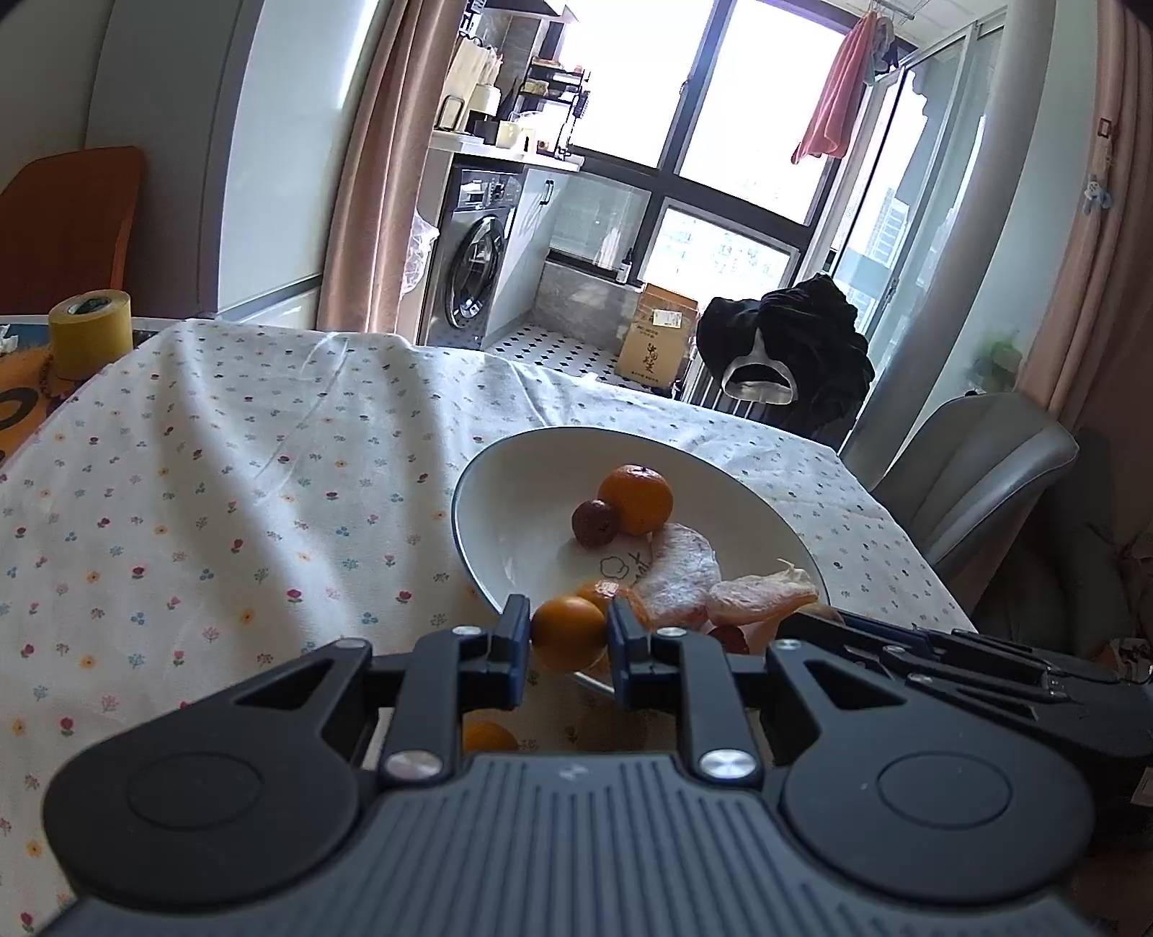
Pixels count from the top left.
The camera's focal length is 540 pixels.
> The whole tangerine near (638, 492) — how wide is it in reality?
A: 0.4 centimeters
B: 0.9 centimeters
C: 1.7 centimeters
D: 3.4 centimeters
D: 3.4 centimeters
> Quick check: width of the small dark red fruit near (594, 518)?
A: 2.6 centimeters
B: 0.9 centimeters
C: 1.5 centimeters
A: 2.6 centimeters
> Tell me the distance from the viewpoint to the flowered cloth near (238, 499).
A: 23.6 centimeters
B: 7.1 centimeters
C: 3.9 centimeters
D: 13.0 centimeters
A: 23.6 centimeters
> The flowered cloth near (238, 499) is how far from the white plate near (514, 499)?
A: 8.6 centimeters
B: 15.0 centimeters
B: 15.0 centimeters
